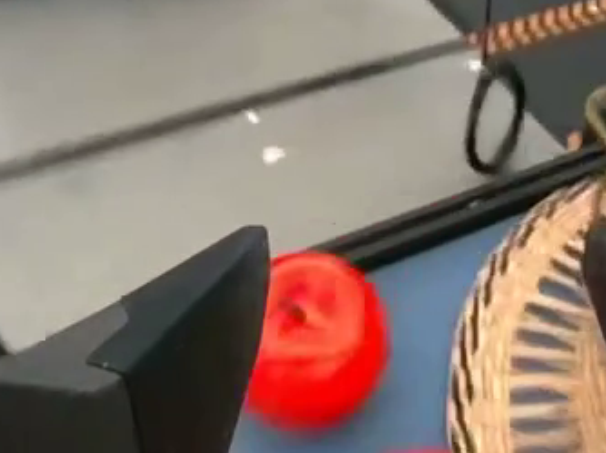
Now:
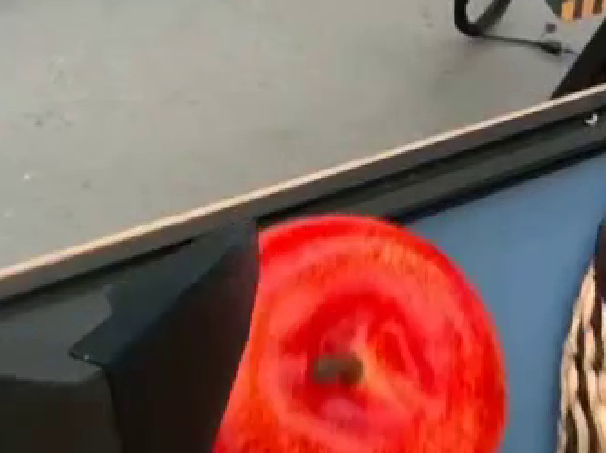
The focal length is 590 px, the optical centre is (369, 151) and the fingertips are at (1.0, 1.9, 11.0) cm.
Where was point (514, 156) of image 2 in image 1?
[424, 229]
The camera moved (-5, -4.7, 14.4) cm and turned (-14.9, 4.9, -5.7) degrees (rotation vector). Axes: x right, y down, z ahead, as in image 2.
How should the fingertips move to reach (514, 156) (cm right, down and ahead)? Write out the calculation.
Same point in image 1: (424, 229)
Lens distortion: small
Corrected for the turn = (424, 229) rotated by (14.9, -4.9, 5.7) degrees = (373, 77)
Parallax in x = 373 - 514 = -141 px
Pixels from centre = 373 - 369 = 4 px
Depth = (focal length · move right - pixels from centre · move ahead) / parallax = (590 · (-5) - 4 · 14.4) / (-141) = (-2950 - 57.6) / (-141) = -3007.6 / (-141) = 21.3 cm
Right of the camera = (x - centre x) · depth / focal length = (514 - 369) · 21.3 / 590 = 5.2 cm
Down from the camera = (y - centre y) · depth / focal length = (156 - 151) · 21.3 / 590 = 0.2 cm
From the fingertips = (right, down, depth) - fingertips = (5.2, 0.2, 21.3) - (1.0, 1.9, 11.0) = (4.2, -1.7, 10.3) cm
Would closing now pinch that exact spot? no
